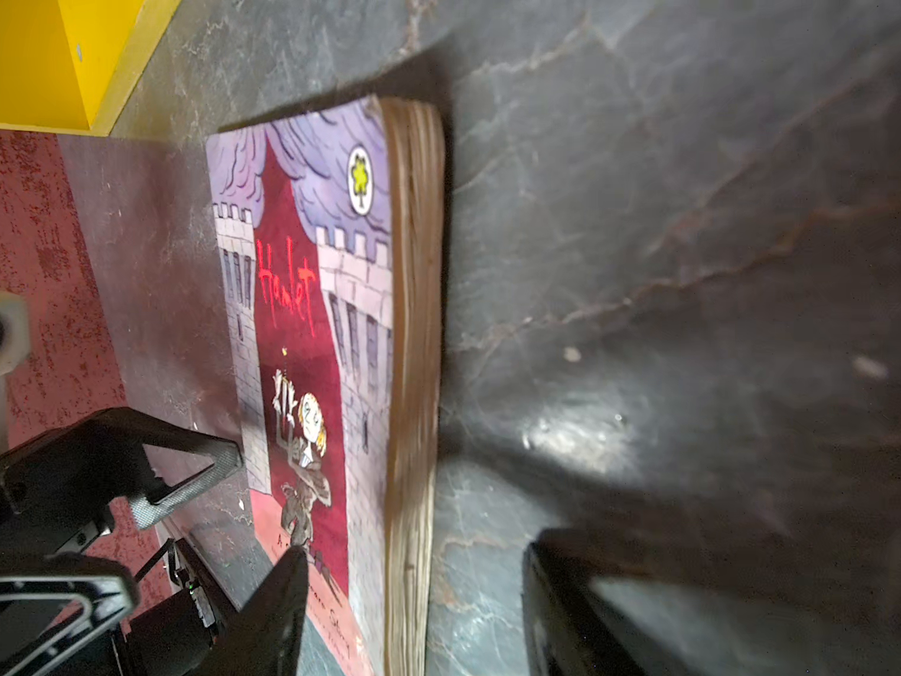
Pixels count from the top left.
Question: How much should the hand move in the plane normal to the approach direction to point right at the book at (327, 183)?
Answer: Left by 0.8 in; up by 3.0 in.

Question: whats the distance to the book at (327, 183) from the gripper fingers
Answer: About 3.6 in.

